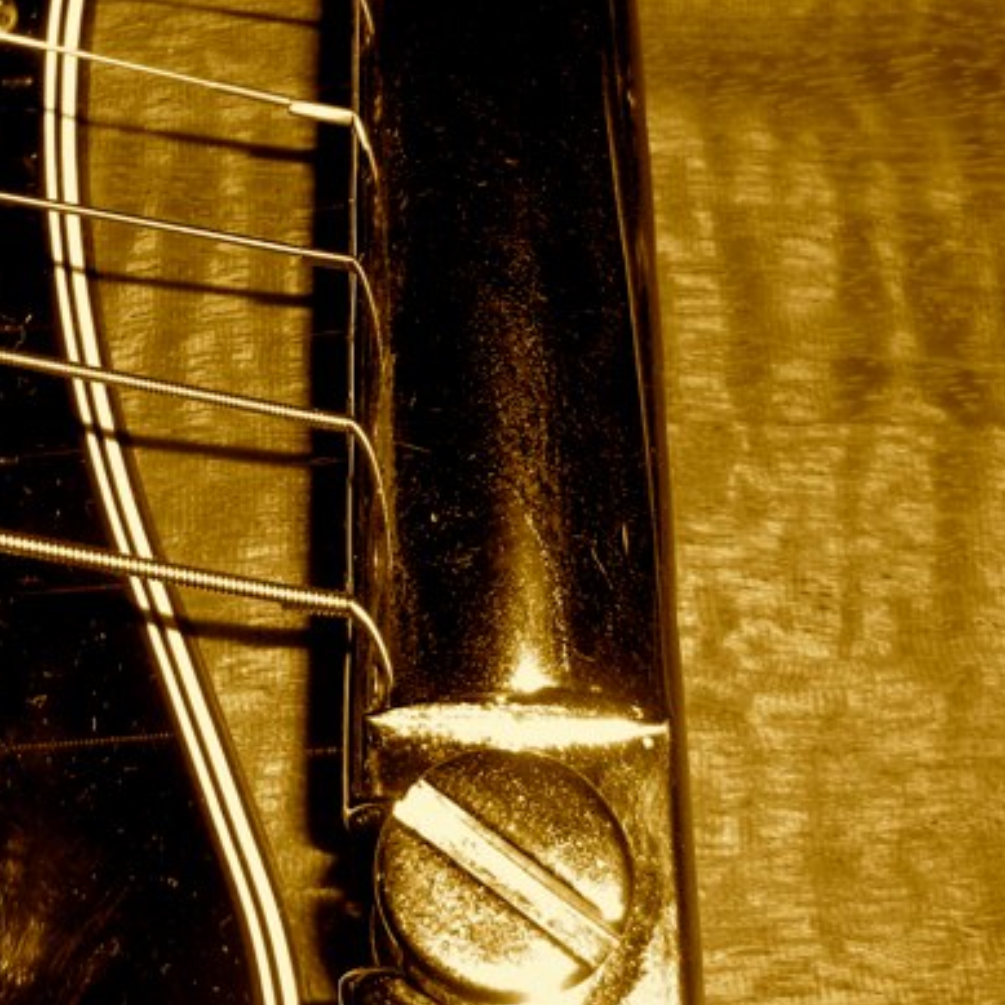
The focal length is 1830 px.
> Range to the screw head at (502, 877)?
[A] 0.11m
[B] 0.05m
[A] 0.11m
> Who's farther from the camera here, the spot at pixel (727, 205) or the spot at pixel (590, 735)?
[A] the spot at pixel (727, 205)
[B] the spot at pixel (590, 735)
[A] the spot at pixel (727, 205)
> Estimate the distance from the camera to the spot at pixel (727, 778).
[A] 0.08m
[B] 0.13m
[B] 0.13m
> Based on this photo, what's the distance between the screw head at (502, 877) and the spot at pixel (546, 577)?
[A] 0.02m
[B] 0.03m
[A] 0.02m
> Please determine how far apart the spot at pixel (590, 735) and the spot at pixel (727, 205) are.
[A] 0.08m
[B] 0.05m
[B] 0.05m
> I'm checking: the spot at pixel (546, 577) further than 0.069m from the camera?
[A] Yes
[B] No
[A] Yes
